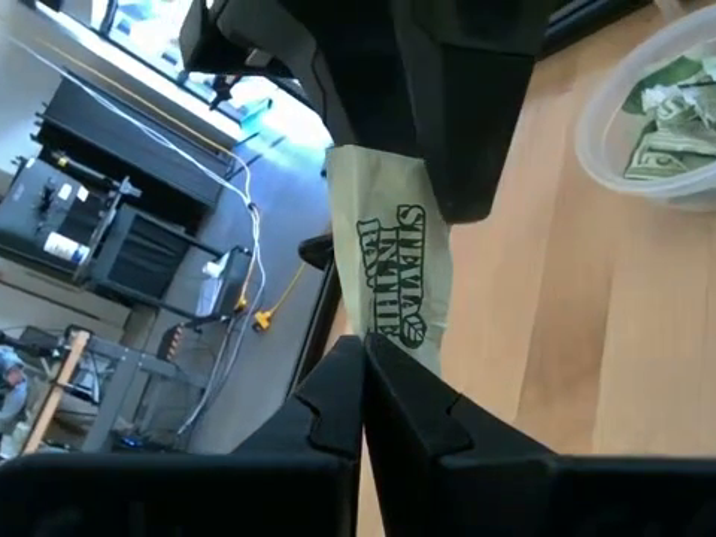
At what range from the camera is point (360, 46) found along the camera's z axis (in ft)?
0.434

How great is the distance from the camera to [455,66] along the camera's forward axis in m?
0.097

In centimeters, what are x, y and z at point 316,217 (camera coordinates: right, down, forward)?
(-25.1, -30.6, 287.5)

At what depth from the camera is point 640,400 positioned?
0.834 feet

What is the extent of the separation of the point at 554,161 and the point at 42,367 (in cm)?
324.5

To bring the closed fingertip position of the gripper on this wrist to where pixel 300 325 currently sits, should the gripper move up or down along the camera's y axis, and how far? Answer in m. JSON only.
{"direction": "down", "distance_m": 0.271}

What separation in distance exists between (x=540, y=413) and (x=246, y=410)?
240.5 cm

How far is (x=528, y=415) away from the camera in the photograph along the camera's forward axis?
298mm

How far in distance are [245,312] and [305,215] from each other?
74.8 centimetres

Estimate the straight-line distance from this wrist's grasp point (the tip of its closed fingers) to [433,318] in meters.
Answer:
0.020

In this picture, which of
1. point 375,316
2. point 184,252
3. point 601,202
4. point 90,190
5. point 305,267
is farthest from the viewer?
point 184,252

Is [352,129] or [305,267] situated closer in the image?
[352,129]

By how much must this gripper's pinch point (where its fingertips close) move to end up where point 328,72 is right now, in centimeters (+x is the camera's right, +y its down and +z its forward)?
(-0.8, -7.2, 1.9)

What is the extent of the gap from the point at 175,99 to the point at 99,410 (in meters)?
2.859

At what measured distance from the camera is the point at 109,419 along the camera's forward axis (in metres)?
2.911

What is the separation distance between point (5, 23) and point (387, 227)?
5120mm

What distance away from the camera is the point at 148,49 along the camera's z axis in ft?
13.638

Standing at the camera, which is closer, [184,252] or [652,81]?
[652,81]

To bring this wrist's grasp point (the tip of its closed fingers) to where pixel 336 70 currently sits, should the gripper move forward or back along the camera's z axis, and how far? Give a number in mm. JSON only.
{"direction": "forward", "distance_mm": 19}

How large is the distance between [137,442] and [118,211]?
62.13 inches

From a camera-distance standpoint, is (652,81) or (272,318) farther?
(272,318)

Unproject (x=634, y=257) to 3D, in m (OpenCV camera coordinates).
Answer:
(0.158, -0.006, 0.292)

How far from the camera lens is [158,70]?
4273mm

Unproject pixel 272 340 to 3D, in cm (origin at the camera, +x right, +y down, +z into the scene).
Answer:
(-47.9, 40.0, 263.8)

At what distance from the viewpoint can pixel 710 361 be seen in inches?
9.41

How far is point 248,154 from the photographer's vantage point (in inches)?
181.70

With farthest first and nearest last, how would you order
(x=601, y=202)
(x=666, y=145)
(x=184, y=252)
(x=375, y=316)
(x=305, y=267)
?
(x=184, y=252) > (x=305, y=267) > (x=601, y=202) > (x=666, y=145) > (x=375, y=316)
